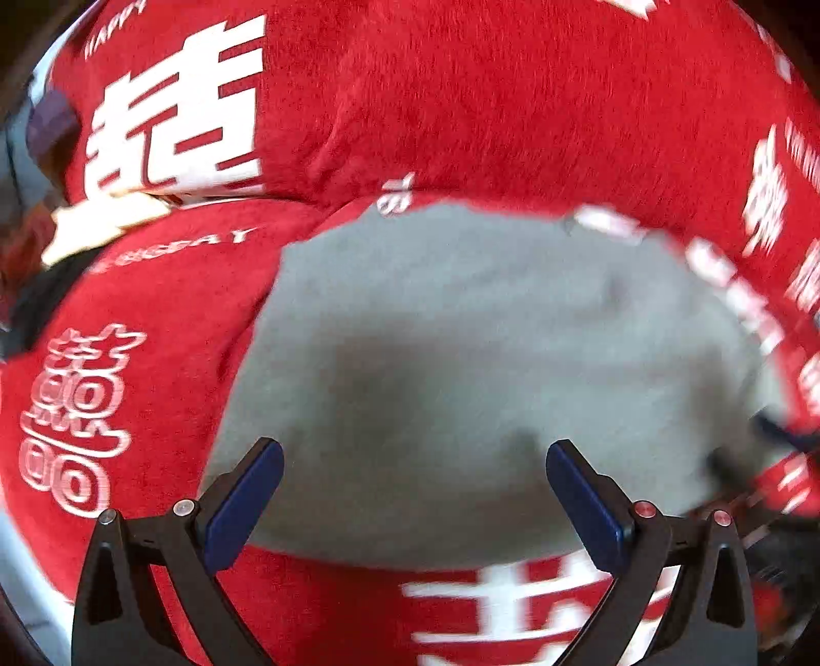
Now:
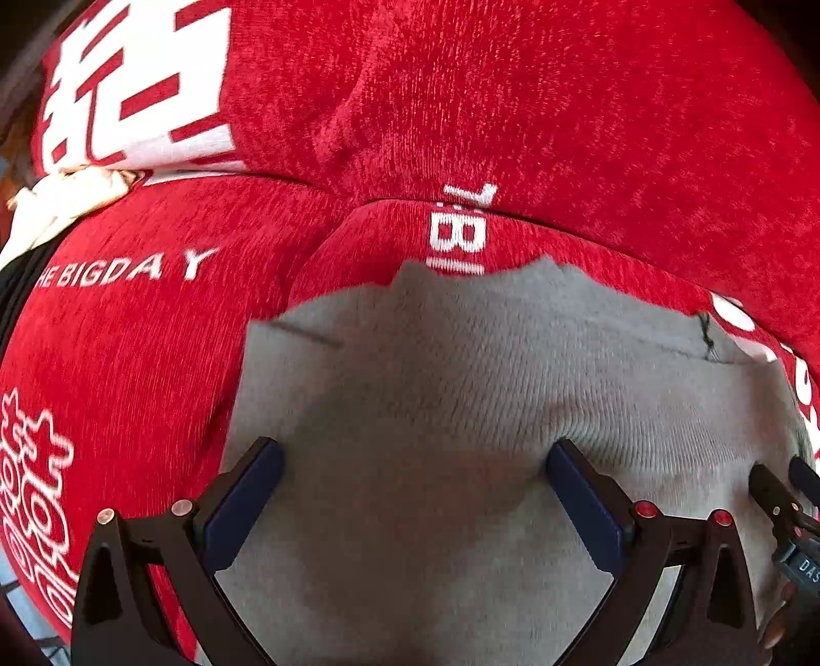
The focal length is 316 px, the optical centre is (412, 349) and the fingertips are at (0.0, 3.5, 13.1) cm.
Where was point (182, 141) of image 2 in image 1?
[224, 170]
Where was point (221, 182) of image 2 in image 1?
[244, 202]
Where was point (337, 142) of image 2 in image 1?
[321, 167]
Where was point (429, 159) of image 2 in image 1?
[375, 169]
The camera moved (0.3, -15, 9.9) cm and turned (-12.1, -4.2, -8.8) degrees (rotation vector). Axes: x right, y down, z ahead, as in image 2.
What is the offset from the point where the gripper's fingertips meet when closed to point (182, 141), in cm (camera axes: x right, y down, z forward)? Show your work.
Match in image 1: (224, 170)
Lens distortion: too large to triangulate
Estimated depth ~ 14.8 cm
Right of the camera ~ -17.1 cm
Down from the camera ~ -15.4 cm
From the fingertips = (right, down, depth) - fingertips = (-17.1, -15.4, 14.8) - (0.0, 3.5, 13.1) = (-17.1, -18.9, 1.7) cm
Would closing now pinch that exact spot? no
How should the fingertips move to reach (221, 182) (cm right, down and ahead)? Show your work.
Match in image 1: (244, 202)
Lens distortion: too large to triangulate
Estimated depth ~ 20.4 cm
Right of the camera ~ -16.2 cm
Down from the camera ~ -14.1 cm
From the fingertips = (right, down, depth) - fingertips = (-16.2, -14.1, 20.4) - (0.0, 3.5, 13.1) = (-16.2, -17.6, 7.3) cm
Would closing now pinch that exact spot? no
